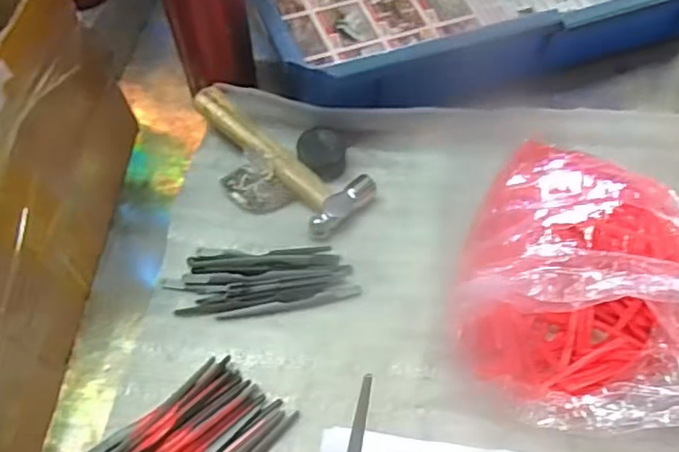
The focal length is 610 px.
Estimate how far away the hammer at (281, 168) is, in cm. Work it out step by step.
Edge pixels: (209, 88), (341, 228)
True size across the line of sight ≈ 14.9 cm
Size in pixels = √((341 − 209)² + (228 − 88)²) = 192 px
Distance from the camera = focal length × true size ÷ size in pixels = 610 × 14.9 ÷ 192 = 47.3 cm
